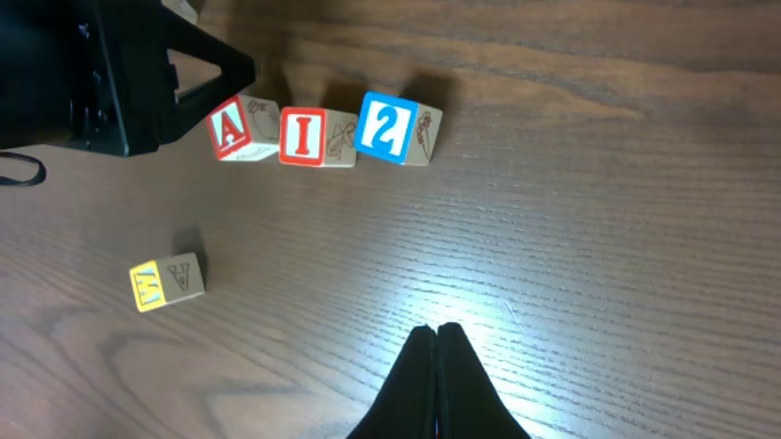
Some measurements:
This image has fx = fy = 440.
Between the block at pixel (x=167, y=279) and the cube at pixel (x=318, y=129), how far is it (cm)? approximately 15.9 cm
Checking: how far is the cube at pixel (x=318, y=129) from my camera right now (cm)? approximately 22.5 cm
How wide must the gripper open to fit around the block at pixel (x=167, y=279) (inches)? approximately 1.1 in
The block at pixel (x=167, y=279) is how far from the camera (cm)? approximately 28.8 cm
